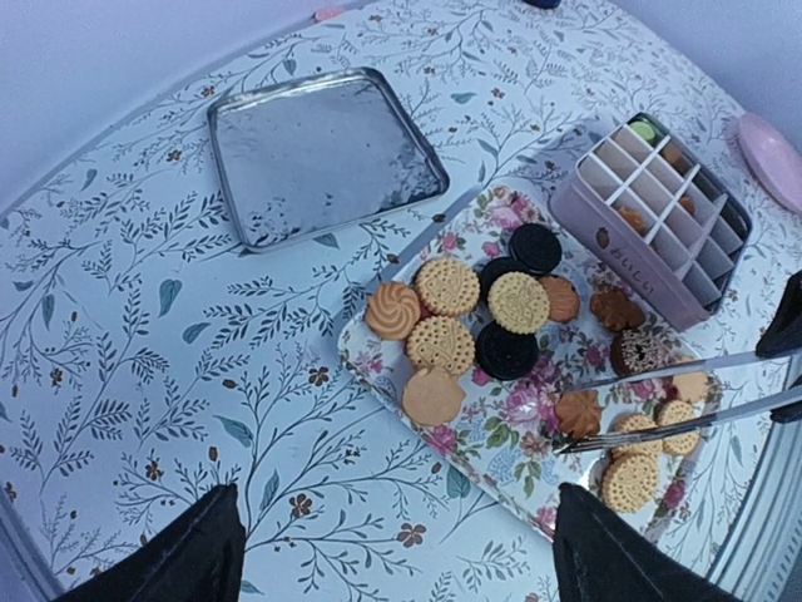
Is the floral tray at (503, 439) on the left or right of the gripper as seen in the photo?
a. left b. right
b.
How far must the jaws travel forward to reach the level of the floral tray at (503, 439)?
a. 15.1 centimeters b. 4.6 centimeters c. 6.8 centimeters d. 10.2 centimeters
a.
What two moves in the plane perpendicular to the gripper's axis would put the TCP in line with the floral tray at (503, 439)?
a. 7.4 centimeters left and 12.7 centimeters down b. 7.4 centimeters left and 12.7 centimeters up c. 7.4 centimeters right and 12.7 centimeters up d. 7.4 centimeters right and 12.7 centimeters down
d.
